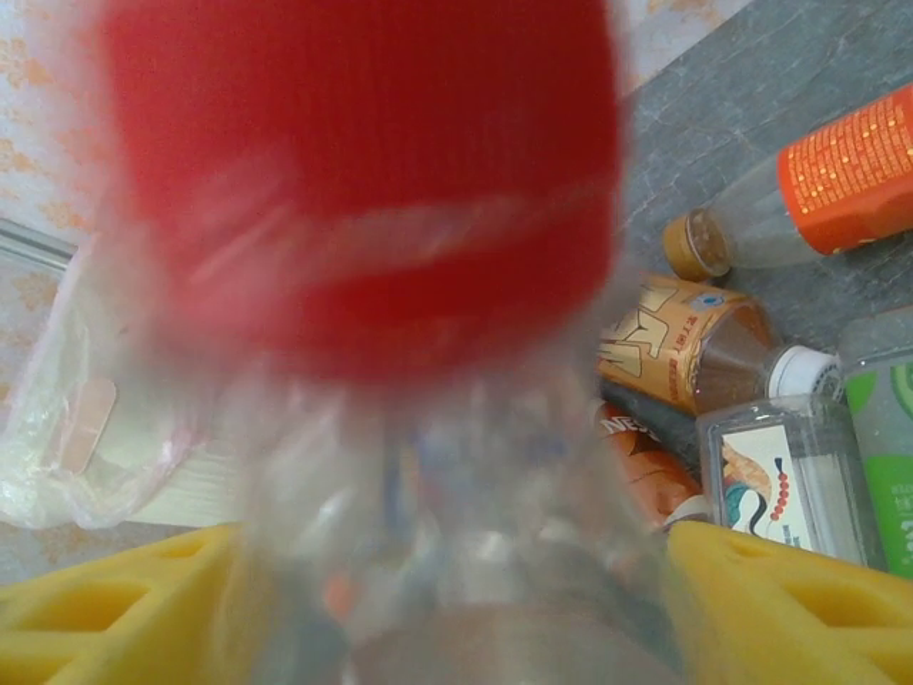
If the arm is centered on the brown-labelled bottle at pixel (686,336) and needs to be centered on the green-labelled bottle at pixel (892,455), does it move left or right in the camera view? Right
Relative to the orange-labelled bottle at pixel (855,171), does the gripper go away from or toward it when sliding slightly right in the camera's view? Toward
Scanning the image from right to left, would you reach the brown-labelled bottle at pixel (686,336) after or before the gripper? Before
